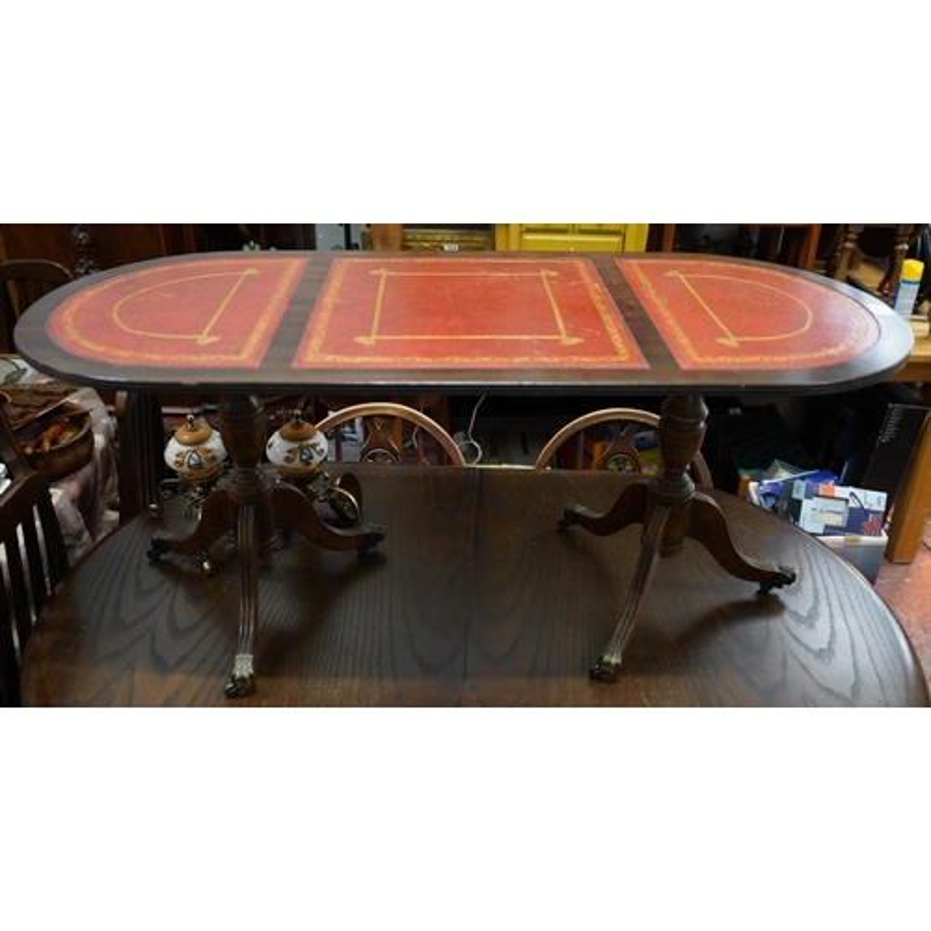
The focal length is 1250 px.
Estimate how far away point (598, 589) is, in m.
1.868
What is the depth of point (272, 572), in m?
1.896
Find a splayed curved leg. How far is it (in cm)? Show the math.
Position in the image: (634, 594)
Opposite edges: (604, 680), (665, 507)
Span in the image = sqrt((665 - 604)^2 + (680 - 507)^2) = 183 px
True span: about 26.2 cm
Distance = focal length * true span / span in the image = 1250 * 26.2 / 183 = 179.0 cm
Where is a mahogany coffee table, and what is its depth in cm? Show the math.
Position in the image: (462, 356)
Opposite edges: (23, 349), (902, 364)
Span in the image = sqrt((902 - 23)^2 + (364 - 349)^2) = 879 px
True span: about 120.5 cm
Distance = focal length * true span / span in the image = 1250 * 120.5 / 879 = 171.4 cm
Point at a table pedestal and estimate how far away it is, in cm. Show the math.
Position in the image: (254, 522)
Opposite edges: (254, 395), (254, 689)
Span in the image = 689 - 395 = 294 px
True span: about 42.6 cm
Distance = focal length * true span / span in the image = 1250 * 42.6 / 294 = 181.1 cm
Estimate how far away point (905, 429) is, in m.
2.639
